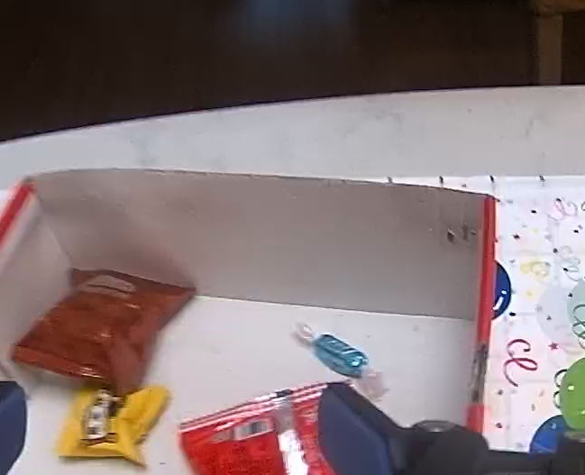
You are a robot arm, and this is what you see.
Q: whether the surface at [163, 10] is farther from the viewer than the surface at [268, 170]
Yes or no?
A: Yes.
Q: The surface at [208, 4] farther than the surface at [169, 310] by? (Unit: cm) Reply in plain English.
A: Close to 183.4 centimetres.
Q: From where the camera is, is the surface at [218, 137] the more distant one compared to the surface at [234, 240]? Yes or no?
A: Yes.
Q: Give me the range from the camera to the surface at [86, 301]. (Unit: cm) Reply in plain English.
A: Somewhere near 39.7 centimetres.
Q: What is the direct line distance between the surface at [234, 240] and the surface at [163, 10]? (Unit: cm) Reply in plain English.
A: It's about 210.3 centimetres.
